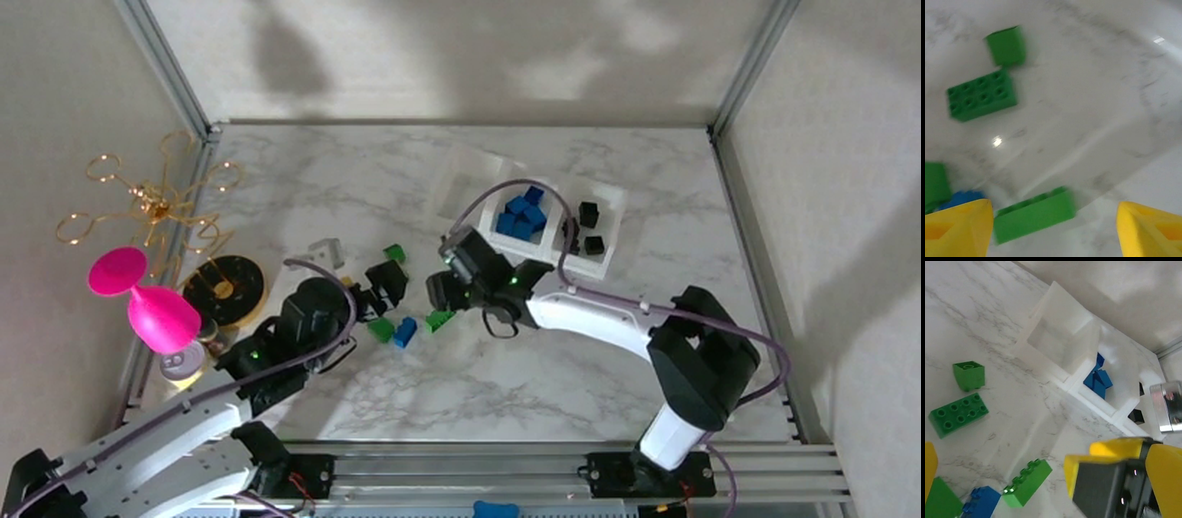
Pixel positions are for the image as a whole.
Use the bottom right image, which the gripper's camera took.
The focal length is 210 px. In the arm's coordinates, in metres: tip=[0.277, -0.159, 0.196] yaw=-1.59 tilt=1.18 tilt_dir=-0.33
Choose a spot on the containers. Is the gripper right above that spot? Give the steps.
Containers: pixel (1077, 317)
Where the gripper would land: (947, 487)
Gap right in the picture ≈ 0.178 m
Gap up in the picture ≈ 0.341 m
Picture right, in the arm's axes = (cos(yaw), sin(yaw)) = (cos(-1.59), sin(-1.59)) = (-0.019, -1.000)
Picture up, in the arm's axes = (-sin(yaw), cos(yaw)) = (1.000, -0.019)
Move = gap right * picture right + gap up * picture up = 0.178 * (-0.019, -1.000) + 0.341 * (1.000, -0.019) = (0.338, -0.184) m
Goal = tip + move = (0.277, -0.159) + (0.338, -0.184) = (0.615, -0.343) m
Distance to move = sqrt(0.338^2 + (-0.184)^2) = 0.385 m
Lined up (within 0.02 m)? 0.385 >= 0.02, so no
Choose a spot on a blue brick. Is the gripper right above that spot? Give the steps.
Blue brick: pixel (981, 502)
Where the gripper would land: (947, 487)
Gap right in the picture ≈ 0.036 m
Gap up in the picture ≈ -0.011 m
Picture right, in the arm's axes = (cos(yaw), sin(yaw)) = (cos(-1.59), sin(-1.59)) = (-0.019, -1.000)
Picture up, in the arm's axes = (-sin(yaw), cos(yaw)) = (1.000, -0.019)
Move = gap right * picture right + gap up * picture up = 0.036 * (-0.019, -1.000) + (-0.011) * (1.000, -0.019) = (-0.012, -0.036) m
Goal = tip + move = (0.277, -0.159) + (-0.012, -0.036) = (0.265, -0.195) m
Distance to move = sqrt((-0.012)^2 + (-0.036)^2) = 0.038 m
Lined up (within 0.02 m)? 0.038 >= 0.02, so no
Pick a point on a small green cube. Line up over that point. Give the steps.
Small green cube: pixel (969, 375)
Where the gripper would land: (947, 487)
Gap right in the picture ≈ -0.005 m (measured in the arm's xy plane; from this camera angle, the point appears right of the landing spot)
Gap up in the picture ≈ 0.133 m
Picture right, in the arm's axes = (cos(yaw), sin(yaw)) = (cos(-1.59), sin(-1.59)) = (-0.019, -1.000)
Picture up, in the arm's axes = (-sin(yaw), cos(yaw)) = (1.000, -0.019)
Move = gap right * picture right + gap up * picture up = -0.005 * (-0.019, -1.000) + 0.133 * (1.000, -0.019) = (0.133, 0.002) m
Goal = tip + move = (0.277, -0.159) + (0.133, 0.002) = (0.410, -0.157) m
Distance to move = sqrt(0.133^2 + 0.002^2) = 0.133 m
Lined up before moving (within 0.02 m)? 0.133 >= 0.02, so no
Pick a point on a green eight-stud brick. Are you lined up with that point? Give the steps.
Green eight-stud brick: pixel (958, 414)
Where the gripper would land: (947, 487)
Gap right in the picture ≈ -0.004 m
Gap up in the picture ≈ 0.080 m
Picture right, in the arm's axes = (cos(yaw), sin(yaw)) = (cos(-1.59), sin(-1.59)) = (-0.019, -1.000)
Picture up, in the arm's axes = (-sin(yaw), cos(yaw)) = (1.000, -0.019)
Move = gap right * picture right + gap up * picture up = -0.004 * (-0.019, -1.000) + 0.080 * (1.000, -0.019) = (0.080, 0.002) m
Goal = tip + move = (0.277, -0.159) + (0.080, 0.002) = (0.357, -0.157) m
Distance to move = sqrt(0.080^2 + 0.002^2) = 0.080 m
Lined up (within 0.02 m)? 0.080 >= 0.02, so no
